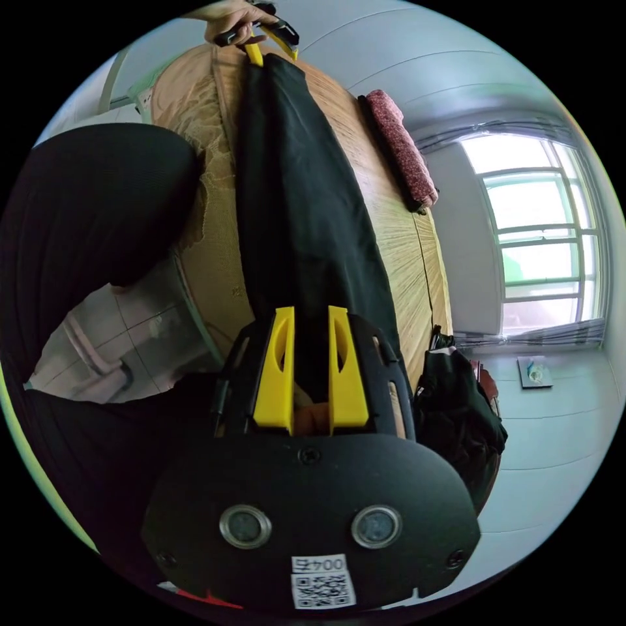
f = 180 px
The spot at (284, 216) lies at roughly 19.3 cm from the camera.
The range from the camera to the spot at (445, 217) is 176.1 cm.
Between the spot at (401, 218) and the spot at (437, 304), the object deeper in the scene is the spot at (437, 304).
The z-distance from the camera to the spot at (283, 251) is 19.9 cm.
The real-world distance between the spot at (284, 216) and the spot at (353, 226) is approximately 14.7 cm.
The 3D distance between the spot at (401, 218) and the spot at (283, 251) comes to 65.1 cm.
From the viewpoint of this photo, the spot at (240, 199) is 18.2 cm away.
